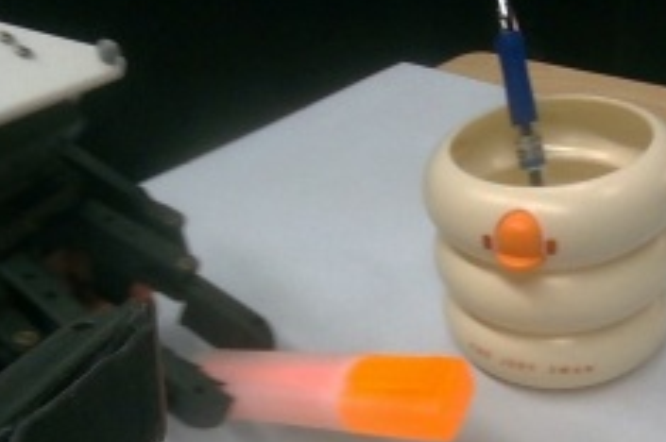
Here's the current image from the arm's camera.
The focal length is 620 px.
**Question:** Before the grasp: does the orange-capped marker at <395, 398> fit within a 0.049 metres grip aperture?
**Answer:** Yep

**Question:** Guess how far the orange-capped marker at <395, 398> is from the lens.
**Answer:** Roughly 0.180 metres

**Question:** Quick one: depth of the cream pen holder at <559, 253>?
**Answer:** Roughly 0.215 metres

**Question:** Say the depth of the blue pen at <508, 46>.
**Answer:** Roughly 0.257 metres

